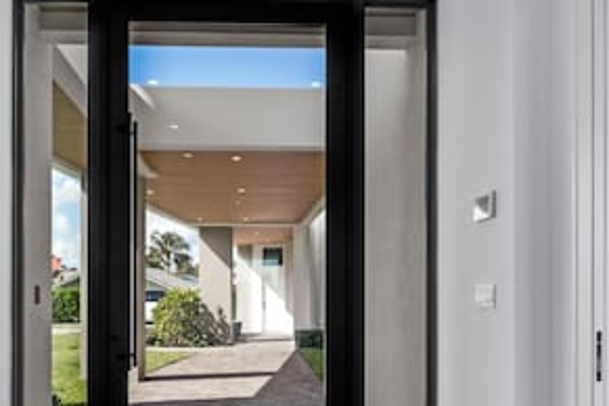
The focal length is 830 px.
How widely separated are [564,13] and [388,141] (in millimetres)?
1571

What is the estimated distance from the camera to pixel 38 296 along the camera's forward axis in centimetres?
444

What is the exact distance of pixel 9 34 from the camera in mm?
4385

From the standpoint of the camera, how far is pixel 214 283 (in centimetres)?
451

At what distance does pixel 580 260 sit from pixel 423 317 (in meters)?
1.55

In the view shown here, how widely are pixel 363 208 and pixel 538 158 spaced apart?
4.57 ft

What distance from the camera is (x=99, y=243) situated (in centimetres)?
447

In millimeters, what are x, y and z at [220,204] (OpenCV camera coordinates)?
(-469, 11, 4626)

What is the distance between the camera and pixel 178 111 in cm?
470

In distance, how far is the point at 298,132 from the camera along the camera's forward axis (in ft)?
15.5

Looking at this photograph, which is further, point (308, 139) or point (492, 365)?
point (308, 139)

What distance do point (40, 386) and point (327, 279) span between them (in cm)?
168

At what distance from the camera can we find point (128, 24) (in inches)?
183

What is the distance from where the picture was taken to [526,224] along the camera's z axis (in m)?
3.34

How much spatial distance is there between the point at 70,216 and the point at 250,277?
1044 mm

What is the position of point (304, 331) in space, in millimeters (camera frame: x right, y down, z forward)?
(-2, 704, 4487)

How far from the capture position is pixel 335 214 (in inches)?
181

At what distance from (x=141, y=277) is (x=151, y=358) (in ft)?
1.49

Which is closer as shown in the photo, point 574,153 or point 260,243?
point 574,153

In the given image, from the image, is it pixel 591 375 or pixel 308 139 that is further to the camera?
pixel 308 139

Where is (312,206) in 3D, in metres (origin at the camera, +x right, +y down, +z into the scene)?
(0.04, 0.02, 4.64)
